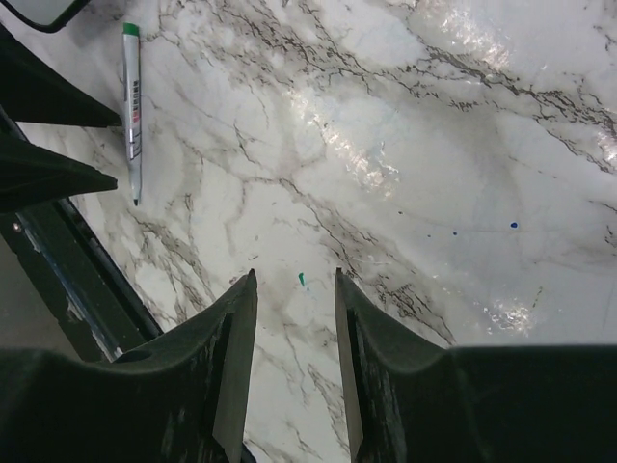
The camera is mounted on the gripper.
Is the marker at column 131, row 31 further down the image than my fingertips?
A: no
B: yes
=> A
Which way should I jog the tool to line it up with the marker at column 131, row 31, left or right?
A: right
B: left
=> B
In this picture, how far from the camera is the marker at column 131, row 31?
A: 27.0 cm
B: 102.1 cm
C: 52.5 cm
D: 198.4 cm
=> A
